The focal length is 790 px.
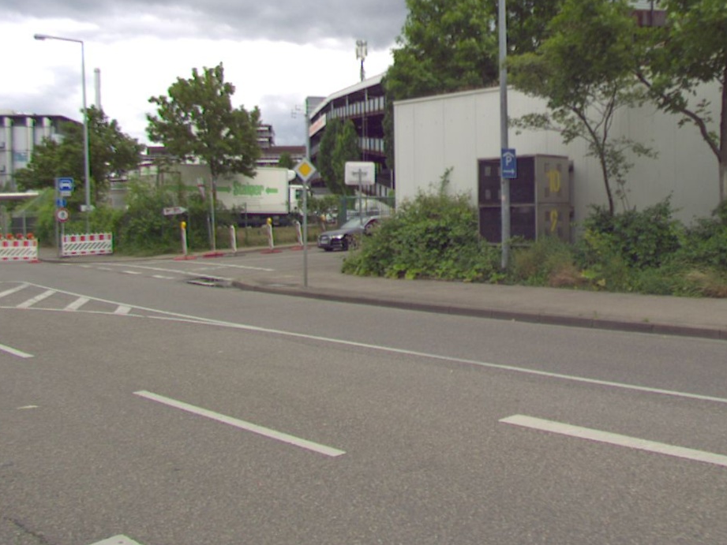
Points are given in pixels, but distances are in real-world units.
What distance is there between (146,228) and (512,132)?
2256cm

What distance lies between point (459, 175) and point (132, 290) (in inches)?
340

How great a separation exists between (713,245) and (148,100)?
104 feet

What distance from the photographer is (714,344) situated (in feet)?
30.3

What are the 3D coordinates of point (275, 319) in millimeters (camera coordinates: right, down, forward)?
(-1366, 706, 13009)

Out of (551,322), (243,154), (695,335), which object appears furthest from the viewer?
(243,154)

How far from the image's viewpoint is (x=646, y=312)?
11292mm

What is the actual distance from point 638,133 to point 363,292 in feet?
23.4

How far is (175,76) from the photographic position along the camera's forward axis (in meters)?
41.6

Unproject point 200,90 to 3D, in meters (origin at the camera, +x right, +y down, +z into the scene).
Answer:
(-7.84, -8.71, 39.50)

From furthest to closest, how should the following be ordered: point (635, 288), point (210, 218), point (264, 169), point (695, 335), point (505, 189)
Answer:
point (264, 169) → point (210, 218) → point (505, 189) → point (635, 288) → point (695, 335)

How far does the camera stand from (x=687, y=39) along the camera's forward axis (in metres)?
12.0

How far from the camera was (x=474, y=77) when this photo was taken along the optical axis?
2528 centimetres

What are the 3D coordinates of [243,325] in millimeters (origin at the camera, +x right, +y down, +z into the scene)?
(-1694, 730, 11882)

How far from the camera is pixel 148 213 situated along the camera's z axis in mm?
38191

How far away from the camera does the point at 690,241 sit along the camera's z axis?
14.4m

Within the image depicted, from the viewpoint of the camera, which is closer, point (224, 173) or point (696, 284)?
point (696, 284)

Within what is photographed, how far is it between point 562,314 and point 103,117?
4312 centimetres

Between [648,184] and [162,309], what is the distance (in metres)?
10.5

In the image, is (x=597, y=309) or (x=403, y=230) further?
(x=403, y=230)

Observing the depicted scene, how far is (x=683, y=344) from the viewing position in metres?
9.34

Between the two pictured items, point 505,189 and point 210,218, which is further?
point 210,218

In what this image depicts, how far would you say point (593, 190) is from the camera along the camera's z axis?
1813cm
